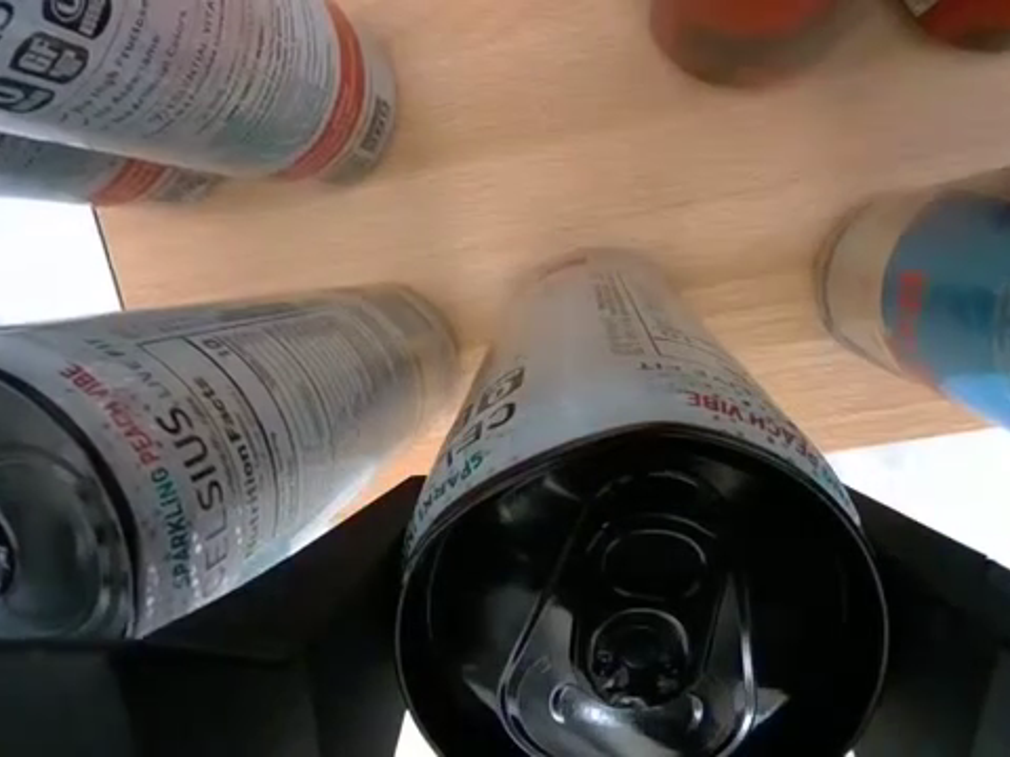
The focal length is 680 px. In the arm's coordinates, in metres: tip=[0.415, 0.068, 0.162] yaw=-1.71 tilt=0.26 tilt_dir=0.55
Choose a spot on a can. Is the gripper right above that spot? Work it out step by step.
Can: at (640, 568)
Going straight down, the gripper lands at: (598, 504)
Error right in the image ≈ 0.008 m
Error up in the image ≈ 0.004 m
Image right, in the arm's axes = (cos(yaw), sin(yaw)) = (cos(-1.71), sin(-1.71)) = (-0.139, -0.990)
Image up, in the arm's axes = (-sin(yaw), cos(yaw)) = (0.990, -0.139)
Move = error right · image right + error up · image up = 0.008 · (-0.139, -0.990) + 0.004 · (0.990, -0.139) = (0.003, -0.008) m
Goal = tip + move = (0.415, 0.068) + (0.003, -0.008) = (0.418, 0.060) m
Length of the move = √(0.003² + (-0.008)²) = 0.009 m
Lined up (within 0.02 m)? 0.009 < 0.02, so yes
